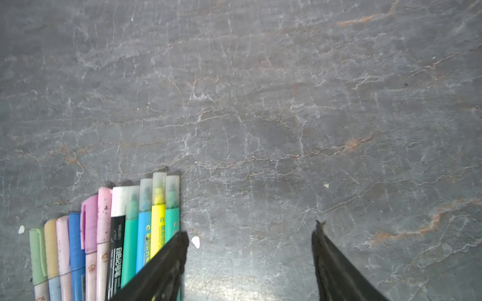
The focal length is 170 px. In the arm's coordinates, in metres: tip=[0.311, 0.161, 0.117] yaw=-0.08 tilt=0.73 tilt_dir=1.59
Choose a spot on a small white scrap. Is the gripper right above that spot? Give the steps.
Small white scrap: pixel (194, 239)
Where the gripper would land: (253, 216)
Gap right in the image ~ -0.068 m
Gap up in the image ~ -0.024 m
Image right, in the arm's axes = (cos(yaw), sin(yaw)) = (cos(-0.08), sin(-0.08)) = (0.997, -0.080)
Image up, in the arm's axes = (-sin(yaw), cos(yaw)) = (0.080, 0.997)
Move = gap right * image right + gap up * image up = -0.068 * (0.997, -0.080) + (-0.024) * (0.080, 0.997) = (-0.070, -0.018) m
Goal = tip + move = (0.311, 0.161) + (-0.070, -0.018) = (0.241, 0.143) m
Length of the move = sqrt((-0.070)**2 + (-0.018)**2) = 0.072 m
Lined up (within 0.02 m)? 0.072 >= 0.02, so no
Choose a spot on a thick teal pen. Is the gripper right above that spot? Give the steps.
Thick teal pen: pixel (129, 255)
Where the gripper would land: (253, 216)
Gap right in the image ~ -0.136 m
Gap up in the image ~ -0.036 m
Image right, in the arm's axes = (cos(yaw), sin(yaw)) = (cos(-0.08), sin(-0.08)) = (0.997, -0.080)
Image up, in the arm's axes = (-sin(yaw), cos(yaw)) = (0.080, 0.997)
Move = gap right * image right + gap up * image up = -0.136 * (0.997, -0.080) + (-0.036) * (0.080, 0.997) = (-0.138, -0.025) m
Goal = tip + move = (0.311, 0.161) + (-0.138, -0.025) = (0.173, 0.136) m
Length of the move = sqrt((-0.138)**2 + (-0.025)**2) = 0.140 m
Lined up (within 0.02 m)? 0.140 >= 0.02, so no
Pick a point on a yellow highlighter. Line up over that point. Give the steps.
Yellow highlighter: pixel (158, 229)
Where the gripper would land: (253, 216)
Gap right in the image ~ -0.106 m
Gap up in the image ~ -0.012 m
Image right, in the arm's axes = (cos(yaw), sin(yaw)) = (cos(-0.08), sin(-0.08)) = (0.997, -0.080)
Image up, in the arm's axes = (-sin(yaw), cos(yaw)) = (0.080, 0.997)
Move = gap right * image right + gap up * image up = -0.106 * (0.997, -0.080) + (-0.012) * (0.080, 0.997) = (-0.107, -0.003) m
Goal = tip + move = (0.311, 0.161) + (-0.107, -0.003) = (0.204, 0.158) m
Length of the move = sqrt((-0.107)**2 + (-0.003)**2) = 0.107 m
Lined up already (within 0.02 m)? 0.107 >= 0.02, so no
